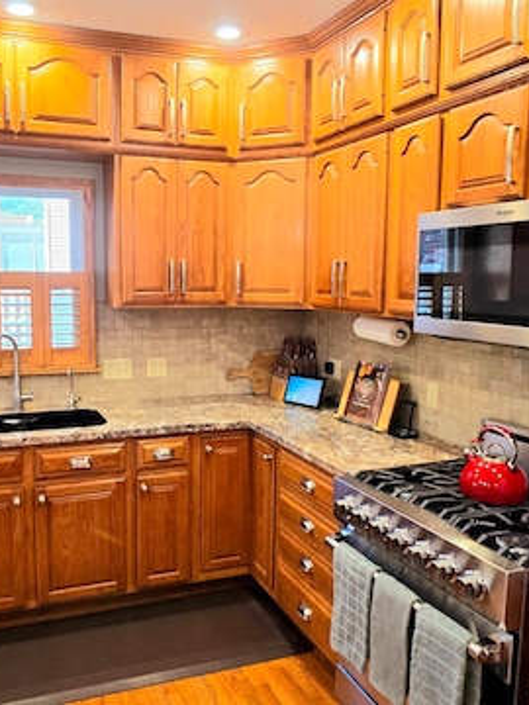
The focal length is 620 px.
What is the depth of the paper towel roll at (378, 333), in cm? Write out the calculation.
Endpoints: (351, 326), (411, 335)
Real span ≈ 27.1 cm
Span in the image = √((411 - 351)² + (335 - 326)²) = 61 px
Depth = focal length × real span / span in the image = 620 × 27.1 / 61 = 275.4 cm
